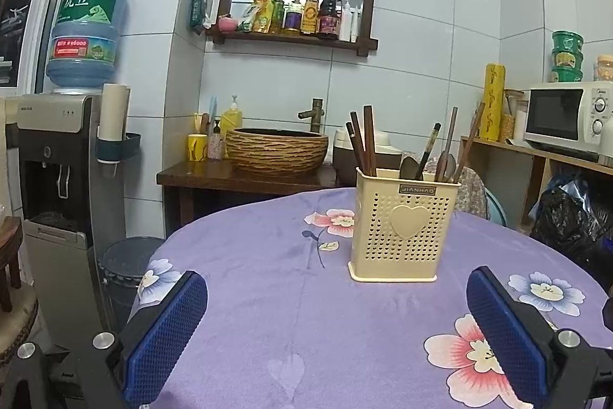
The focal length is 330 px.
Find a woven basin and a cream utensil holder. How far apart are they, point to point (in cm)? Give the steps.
Woven basin: at (278, 151), depth ≈ 102.7 cm
Cream utensil holder: at (402, 219), depth ≈ 42.8 cm
Gap across the image ≈ 30.9 cm
Depth gap = 102.7 - 42.8 = 59.9 cm
Straight-line distance = √(gap across the image² + depth gap²) = √(30.9² + 59.9²) = 67.4 cm
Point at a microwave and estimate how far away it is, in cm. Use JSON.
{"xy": [567, 113], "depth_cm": 92.9}
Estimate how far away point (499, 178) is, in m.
1.477
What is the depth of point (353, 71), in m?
1.422
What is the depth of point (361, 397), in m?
0.235
